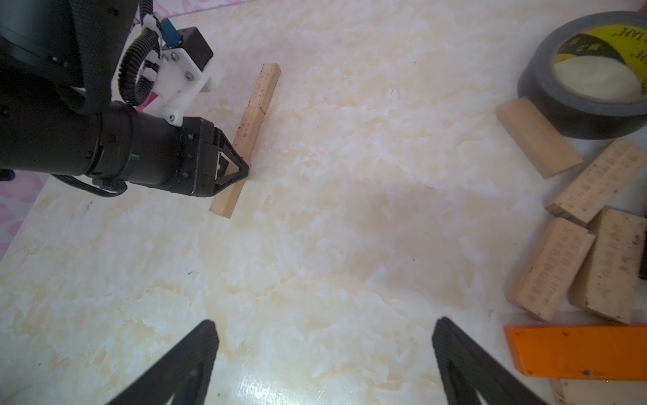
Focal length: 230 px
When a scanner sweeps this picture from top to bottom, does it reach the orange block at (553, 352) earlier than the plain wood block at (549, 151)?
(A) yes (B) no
B
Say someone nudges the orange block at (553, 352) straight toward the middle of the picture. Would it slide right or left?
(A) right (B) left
B
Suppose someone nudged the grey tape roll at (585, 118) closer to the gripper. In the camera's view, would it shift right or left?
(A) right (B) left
B
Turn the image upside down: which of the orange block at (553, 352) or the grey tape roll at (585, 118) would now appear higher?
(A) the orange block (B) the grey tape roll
A
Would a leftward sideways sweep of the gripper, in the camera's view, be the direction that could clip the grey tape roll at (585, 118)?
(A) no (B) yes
A
